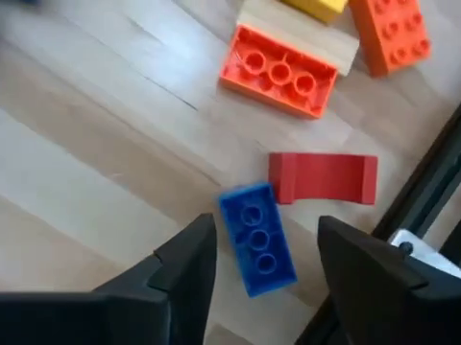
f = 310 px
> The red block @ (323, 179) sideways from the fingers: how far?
4.0 centimetres to the right or so.
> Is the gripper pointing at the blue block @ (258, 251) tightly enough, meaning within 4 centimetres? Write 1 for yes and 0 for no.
0
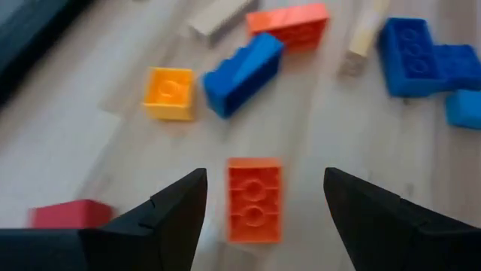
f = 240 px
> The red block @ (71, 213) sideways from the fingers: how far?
10.2 centimetres to the left or so.
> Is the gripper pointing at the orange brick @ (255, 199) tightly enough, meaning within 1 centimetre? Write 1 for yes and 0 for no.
0
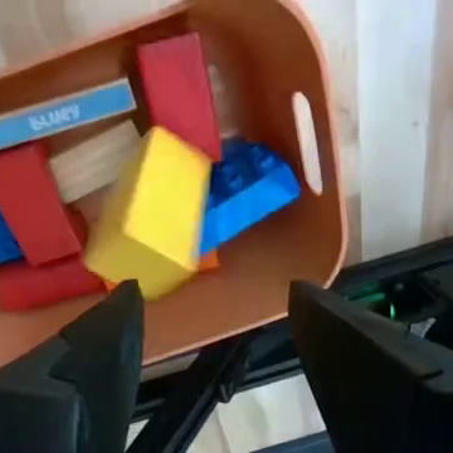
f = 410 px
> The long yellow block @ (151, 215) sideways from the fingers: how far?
2.4 centimetres to the left or so.
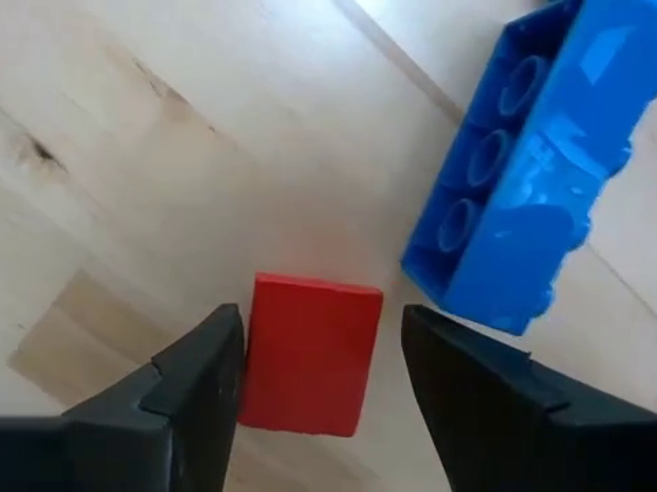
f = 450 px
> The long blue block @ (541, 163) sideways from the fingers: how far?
3.8 centimetres to the right or so.
